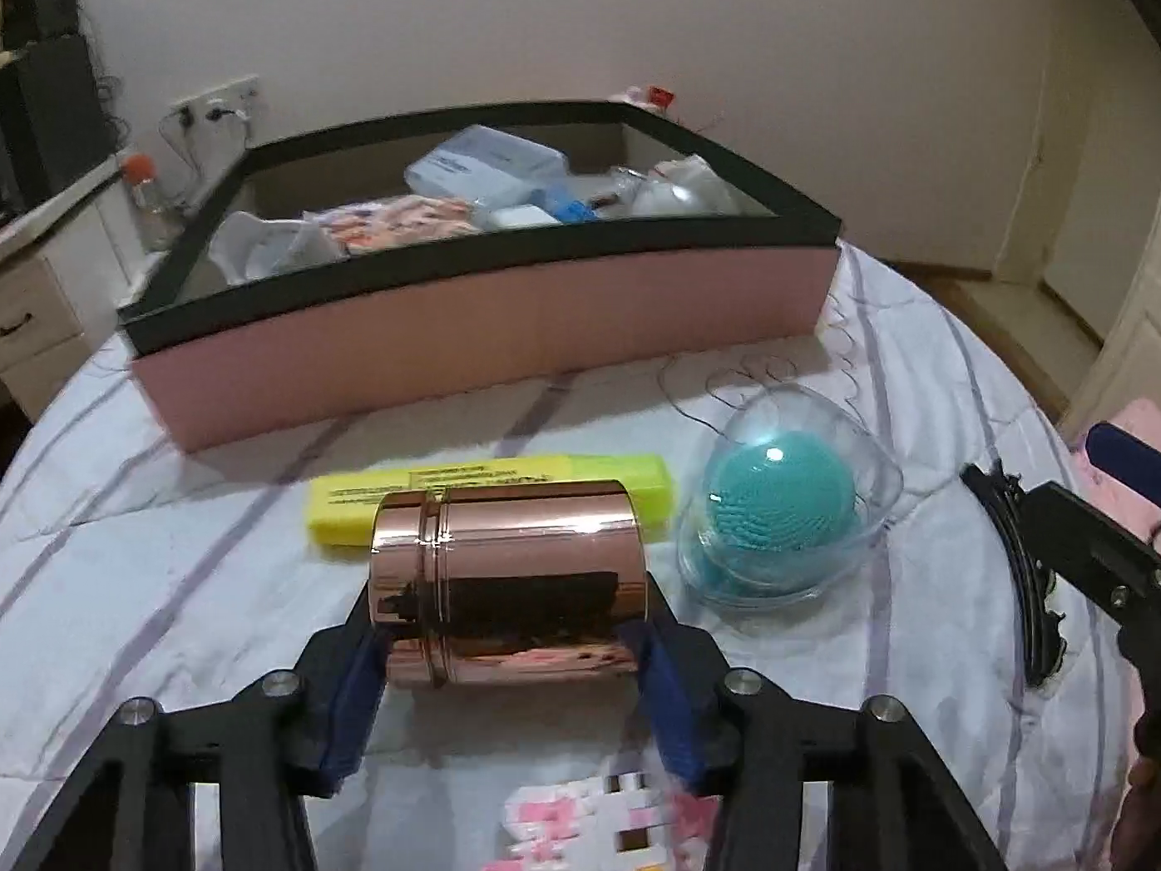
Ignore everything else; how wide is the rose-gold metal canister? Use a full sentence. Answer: From the image, the width of the rose-gold metal canister is estimated at 5 centimetres.
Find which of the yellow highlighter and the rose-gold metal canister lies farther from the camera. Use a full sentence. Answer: From the camera's viewpoint, the farther of the yellow highlighter and the rose-gold metal canister is the yellow highlighter.
